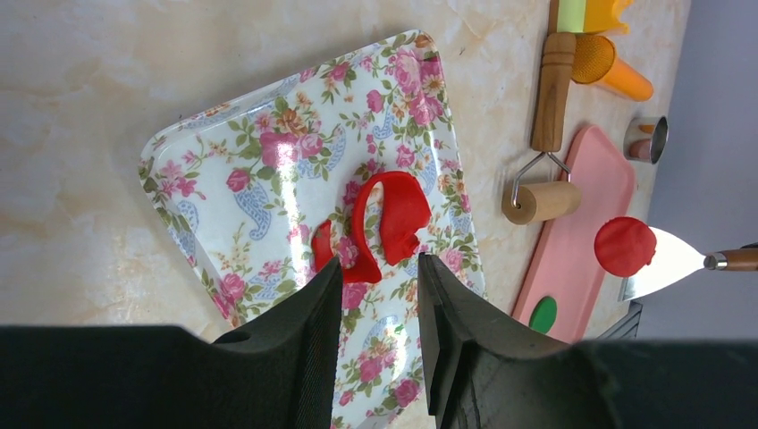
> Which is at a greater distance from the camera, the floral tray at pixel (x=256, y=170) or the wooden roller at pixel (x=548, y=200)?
wooden roller
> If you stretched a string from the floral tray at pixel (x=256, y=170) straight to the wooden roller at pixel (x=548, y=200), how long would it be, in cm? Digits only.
28.7
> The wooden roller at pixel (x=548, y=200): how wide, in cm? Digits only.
3.8
